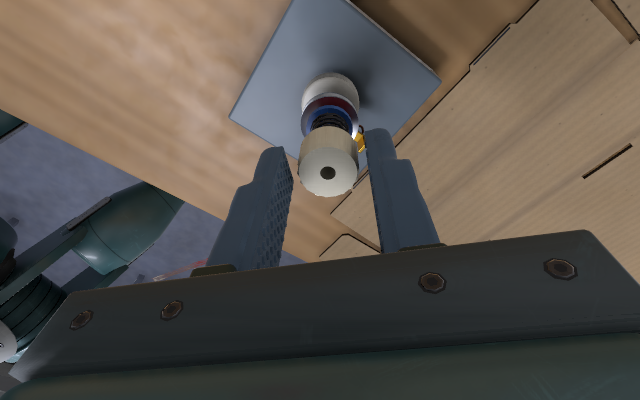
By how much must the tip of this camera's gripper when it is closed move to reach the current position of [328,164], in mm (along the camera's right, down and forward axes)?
(0, 5, -12)

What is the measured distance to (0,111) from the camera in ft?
1.47

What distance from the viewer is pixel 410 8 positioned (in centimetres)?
20.3

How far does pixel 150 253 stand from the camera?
1501mm

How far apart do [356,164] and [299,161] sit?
24 millimetres

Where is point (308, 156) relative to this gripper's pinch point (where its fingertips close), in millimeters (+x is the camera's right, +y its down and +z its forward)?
(-8, 1, -14)

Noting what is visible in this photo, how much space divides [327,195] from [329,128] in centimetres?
3.0

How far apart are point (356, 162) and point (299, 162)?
2.4 centimetres

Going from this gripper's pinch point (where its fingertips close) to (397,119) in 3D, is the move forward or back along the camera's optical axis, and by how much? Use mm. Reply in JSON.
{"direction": "forward", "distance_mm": 67}

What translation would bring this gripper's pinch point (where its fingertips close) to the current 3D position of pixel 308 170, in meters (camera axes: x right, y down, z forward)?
(-0.008, 0.007, -0.010)

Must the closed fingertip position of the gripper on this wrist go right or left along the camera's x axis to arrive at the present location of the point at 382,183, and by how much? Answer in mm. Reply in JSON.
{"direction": "right", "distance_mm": 17}

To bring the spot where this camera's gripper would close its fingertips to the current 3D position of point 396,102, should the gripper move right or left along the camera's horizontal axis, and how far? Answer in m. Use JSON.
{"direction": "right", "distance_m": 0.046}

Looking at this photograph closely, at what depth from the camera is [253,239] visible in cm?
9.9

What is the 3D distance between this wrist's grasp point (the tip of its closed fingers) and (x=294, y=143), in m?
0.09

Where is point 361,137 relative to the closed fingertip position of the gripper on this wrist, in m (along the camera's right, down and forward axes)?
(0.021, -0.017, 0.044)

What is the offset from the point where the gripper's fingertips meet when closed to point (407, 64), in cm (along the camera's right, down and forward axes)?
(4.9, -6.1, 4.6)

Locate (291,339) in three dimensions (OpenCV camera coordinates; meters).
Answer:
(-0.005, 0.023, 0.055)

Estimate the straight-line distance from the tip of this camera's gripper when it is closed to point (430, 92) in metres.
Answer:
0.10

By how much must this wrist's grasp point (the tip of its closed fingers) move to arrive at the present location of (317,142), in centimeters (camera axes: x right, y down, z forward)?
(-0.4, -0.4, -1.4)

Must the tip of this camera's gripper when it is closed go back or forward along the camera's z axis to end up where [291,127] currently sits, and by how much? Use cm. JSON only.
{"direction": "forward", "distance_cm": 7.3}
